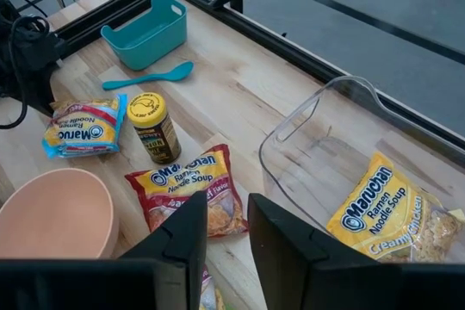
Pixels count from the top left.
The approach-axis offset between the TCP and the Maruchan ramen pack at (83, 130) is 0.311 m.
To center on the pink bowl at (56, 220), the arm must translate left.
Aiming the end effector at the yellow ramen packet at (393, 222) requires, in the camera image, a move down.
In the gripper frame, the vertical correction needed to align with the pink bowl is 0.157 m down.
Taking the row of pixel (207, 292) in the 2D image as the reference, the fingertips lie above it.
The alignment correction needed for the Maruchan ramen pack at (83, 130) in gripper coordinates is 0.190 m to the left and 0.055 m down.
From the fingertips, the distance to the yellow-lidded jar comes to 0.250 m.
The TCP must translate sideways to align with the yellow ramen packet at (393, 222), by 0.186 m to the right.
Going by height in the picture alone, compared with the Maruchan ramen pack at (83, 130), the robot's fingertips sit lower.
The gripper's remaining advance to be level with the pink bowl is 0.223 m.
